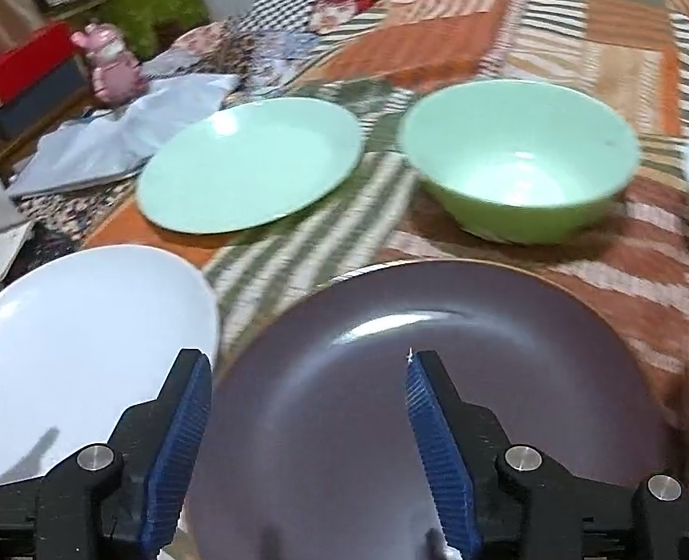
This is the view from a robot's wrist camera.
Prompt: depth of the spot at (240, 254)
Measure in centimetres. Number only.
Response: 31.0

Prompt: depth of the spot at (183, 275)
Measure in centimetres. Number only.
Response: 29.1

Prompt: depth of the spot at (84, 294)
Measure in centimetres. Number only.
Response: 30.1

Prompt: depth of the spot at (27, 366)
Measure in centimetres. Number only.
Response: 26.2

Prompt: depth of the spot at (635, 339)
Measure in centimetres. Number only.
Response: 20.5

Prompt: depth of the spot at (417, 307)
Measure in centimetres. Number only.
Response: 23.2

